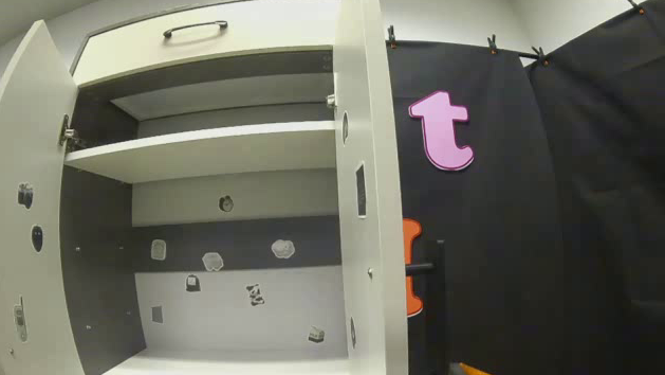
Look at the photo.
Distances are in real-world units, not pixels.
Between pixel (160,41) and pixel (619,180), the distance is 45.5 in.
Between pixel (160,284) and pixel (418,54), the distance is 42.7 in.
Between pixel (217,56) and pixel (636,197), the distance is 41.7 in.
